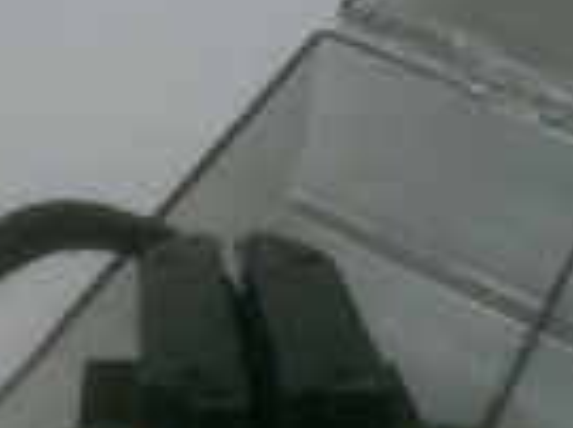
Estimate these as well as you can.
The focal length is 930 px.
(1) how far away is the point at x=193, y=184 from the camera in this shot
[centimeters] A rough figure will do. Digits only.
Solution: 16
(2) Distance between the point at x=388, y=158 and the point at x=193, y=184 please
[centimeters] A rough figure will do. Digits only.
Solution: 6
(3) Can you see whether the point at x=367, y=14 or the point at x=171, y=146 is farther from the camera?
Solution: point at x=171, y=146
